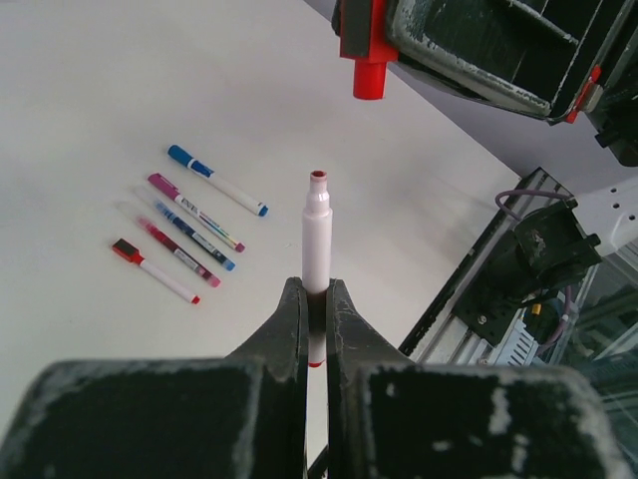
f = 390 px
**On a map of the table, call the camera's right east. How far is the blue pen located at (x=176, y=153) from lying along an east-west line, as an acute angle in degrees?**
29

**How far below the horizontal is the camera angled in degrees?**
54

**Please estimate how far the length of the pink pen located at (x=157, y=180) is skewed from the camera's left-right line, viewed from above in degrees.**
34

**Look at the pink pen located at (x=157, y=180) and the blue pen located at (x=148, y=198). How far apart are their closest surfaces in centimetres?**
0.9

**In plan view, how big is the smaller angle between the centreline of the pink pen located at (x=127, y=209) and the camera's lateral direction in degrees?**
36

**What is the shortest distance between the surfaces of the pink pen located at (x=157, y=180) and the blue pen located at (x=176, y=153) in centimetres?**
3.3

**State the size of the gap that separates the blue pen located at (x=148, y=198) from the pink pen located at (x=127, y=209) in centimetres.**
1.3

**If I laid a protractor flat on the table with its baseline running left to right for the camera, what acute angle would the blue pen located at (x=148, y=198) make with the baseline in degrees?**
36

